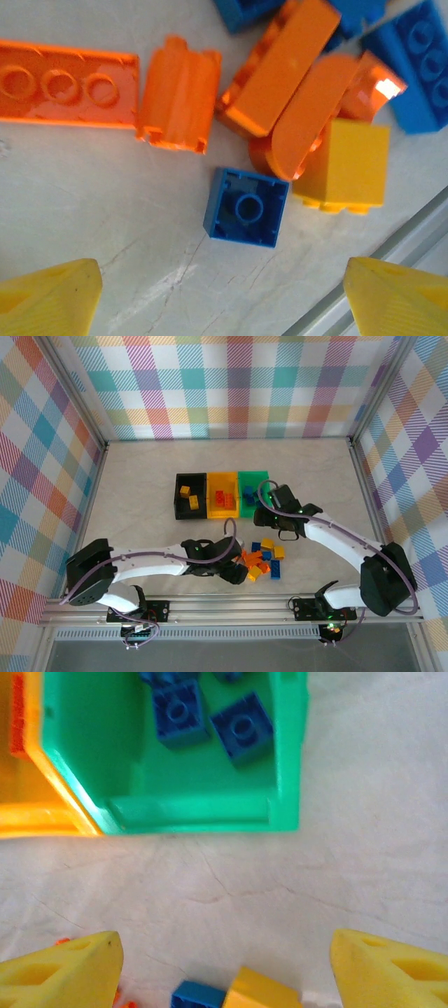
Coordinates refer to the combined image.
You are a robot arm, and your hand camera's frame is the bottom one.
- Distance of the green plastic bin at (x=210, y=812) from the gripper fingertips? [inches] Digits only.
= 3.0
